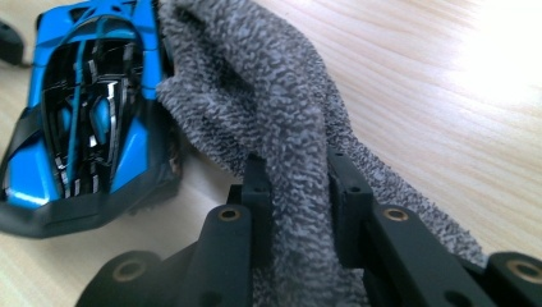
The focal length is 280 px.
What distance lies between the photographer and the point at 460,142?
0.143 m

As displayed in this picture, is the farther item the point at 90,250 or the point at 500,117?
the point at 500,117

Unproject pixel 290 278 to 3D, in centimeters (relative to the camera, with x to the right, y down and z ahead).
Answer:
(0.6, 3.4, 7.6)

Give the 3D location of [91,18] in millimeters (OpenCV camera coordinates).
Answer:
(-97, -73, 150)

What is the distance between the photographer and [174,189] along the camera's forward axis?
132mm

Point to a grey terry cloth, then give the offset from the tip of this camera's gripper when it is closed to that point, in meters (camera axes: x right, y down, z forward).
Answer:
(275, 120), offset (-0.007, -0.016, -0.032)

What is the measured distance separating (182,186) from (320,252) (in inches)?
3.21

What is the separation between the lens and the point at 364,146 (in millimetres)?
129

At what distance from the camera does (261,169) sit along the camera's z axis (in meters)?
0.088

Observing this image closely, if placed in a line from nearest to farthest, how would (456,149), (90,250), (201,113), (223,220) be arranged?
(223,220) < (201,113) < (90,250) < (456,149)

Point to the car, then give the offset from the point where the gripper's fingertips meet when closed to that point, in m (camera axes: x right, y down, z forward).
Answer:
(82, 115), offset (-0.089, -0.023, 0.006)

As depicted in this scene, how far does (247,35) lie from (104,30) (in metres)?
0.106

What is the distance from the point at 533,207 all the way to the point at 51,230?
19.9 centimetres

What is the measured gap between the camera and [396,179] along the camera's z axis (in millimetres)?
113

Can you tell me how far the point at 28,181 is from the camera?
10.4 centimetres

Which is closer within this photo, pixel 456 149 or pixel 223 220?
pixel 223 220

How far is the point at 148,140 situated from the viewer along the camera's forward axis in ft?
0.374

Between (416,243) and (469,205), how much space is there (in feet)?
0.300

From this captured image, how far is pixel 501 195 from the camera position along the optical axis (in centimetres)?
13.0
